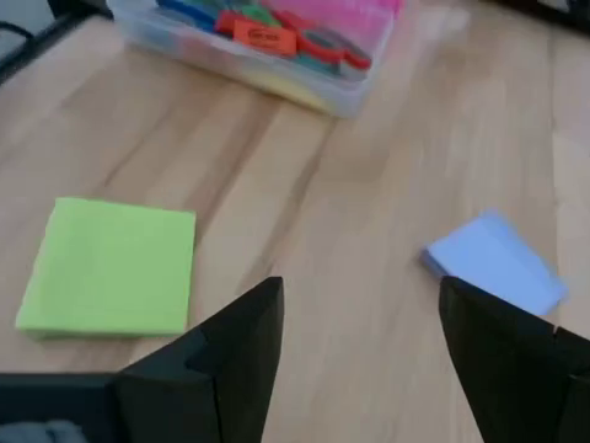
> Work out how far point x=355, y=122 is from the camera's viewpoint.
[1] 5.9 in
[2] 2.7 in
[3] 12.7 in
[3]
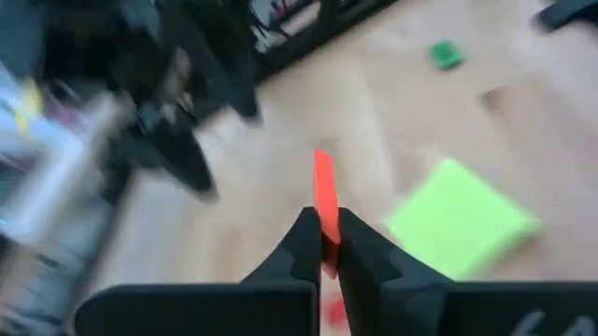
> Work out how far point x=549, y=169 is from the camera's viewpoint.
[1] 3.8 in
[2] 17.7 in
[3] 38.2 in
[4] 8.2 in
[4]
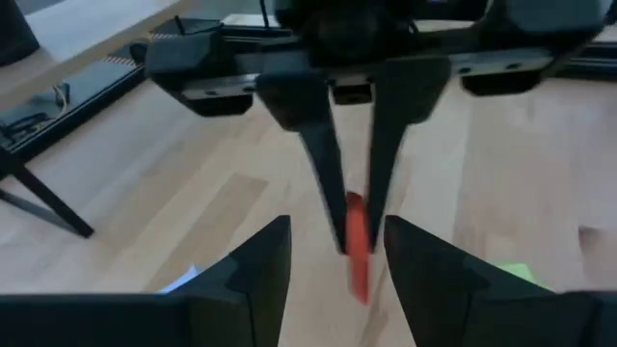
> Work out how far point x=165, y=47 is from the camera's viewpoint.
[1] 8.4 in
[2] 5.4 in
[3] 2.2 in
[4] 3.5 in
[2]
